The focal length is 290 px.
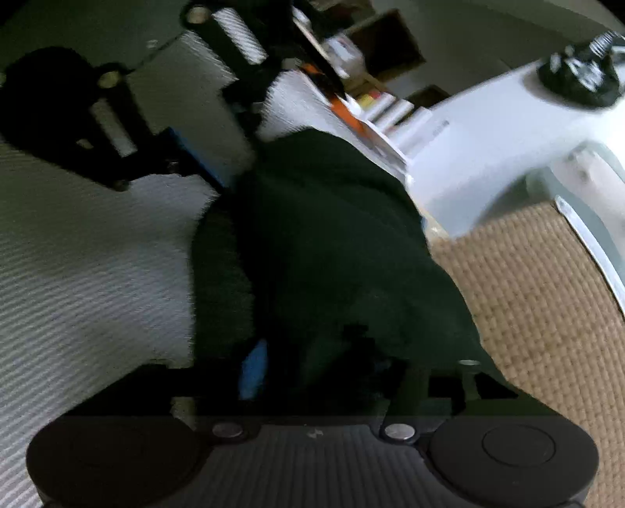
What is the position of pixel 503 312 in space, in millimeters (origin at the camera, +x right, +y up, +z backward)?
(224, -42, -292)

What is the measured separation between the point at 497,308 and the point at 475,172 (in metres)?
0.258

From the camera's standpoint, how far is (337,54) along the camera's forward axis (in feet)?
1.674

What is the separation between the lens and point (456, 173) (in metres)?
0.437

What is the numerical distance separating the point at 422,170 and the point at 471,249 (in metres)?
0.191

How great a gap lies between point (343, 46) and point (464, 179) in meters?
0.405

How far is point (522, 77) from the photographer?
403 mm

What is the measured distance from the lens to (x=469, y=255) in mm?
342

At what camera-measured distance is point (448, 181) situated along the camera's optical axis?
44.2cm

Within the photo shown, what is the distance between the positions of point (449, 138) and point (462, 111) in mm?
87

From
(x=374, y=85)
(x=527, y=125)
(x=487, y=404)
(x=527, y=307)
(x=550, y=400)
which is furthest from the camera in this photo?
(x=374, y=85)

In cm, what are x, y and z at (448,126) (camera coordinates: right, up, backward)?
(25.5, 28.2, -46.0)

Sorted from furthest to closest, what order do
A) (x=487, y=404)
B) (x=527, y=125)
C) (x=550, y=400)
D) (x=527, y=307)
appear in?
(x=527, y=125)
(x=527, y=307)
(x=550, y=400)
(x=487, y=404)

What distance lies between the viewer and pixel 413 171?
1.538 ft

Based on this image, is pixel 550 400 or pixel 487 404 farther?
pixel 550 400

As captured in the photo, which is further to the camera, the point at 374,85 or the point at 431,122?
the point at 374,85

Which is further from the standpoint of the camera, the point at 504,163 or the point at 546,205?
the point at 504,163

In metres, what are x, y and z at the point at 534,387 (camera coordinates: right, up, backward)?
(0.242, -0.122, -0.236)

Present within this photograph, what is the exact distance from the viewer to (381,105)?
1.777 feet

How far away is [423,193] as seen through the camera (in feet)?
1.496

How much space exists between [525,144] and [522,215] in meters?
0.186

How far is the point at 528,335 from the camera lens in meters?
0.265

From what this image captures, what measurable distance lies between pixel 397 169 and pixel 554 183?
284 mm
